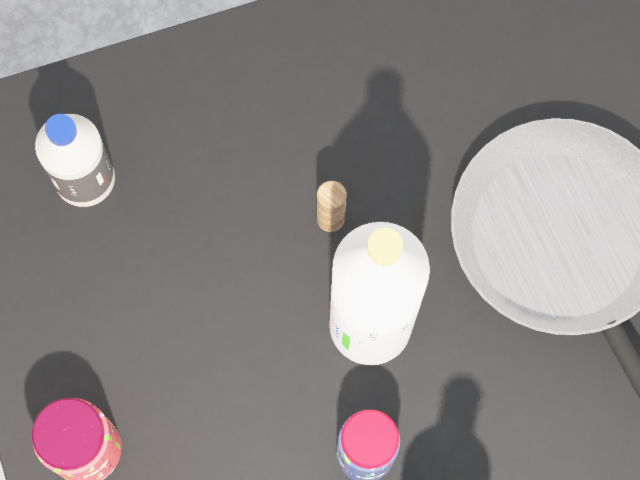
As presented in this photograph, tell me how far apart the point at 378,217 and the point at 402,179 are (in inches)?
2.03

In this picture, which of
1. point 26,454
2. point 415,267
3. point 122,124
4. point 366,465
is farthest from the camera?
point 122,124

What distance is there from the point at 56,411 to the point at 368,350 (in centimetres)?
31.4

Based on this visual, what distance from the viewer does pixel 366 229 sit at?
123.6 centimetres

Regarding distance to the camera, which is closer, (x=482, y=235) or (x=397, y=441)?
(x=397, y=441)

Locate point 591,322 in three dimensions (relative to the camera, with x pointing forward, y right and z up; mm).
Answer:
(1444, 286, -87)

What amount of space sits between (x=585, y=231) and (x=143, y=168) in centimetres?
49.0

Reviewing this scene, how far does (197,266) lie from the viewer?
1485 mm

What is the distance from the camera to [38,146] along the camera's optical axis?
140.2 cm

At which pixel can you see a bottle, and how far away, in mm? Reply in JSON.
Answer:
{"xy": [75, 159], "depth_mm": 1390}

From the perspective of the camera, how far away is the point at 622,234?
4.901 feet

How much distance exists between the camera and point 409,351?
1460 mm

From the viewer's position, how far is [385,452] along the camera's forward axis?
131.2 cm

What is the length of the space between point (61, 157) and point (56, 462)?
30.6cm

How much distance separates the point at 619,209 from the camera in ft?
4.927

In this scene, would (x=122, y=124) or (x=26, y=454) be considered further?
(x=122, y=124)

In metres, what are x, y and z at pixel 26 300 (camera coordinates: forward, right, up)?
(1.474, -0.315, -0.065)

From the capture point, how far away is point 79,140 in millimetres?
1384
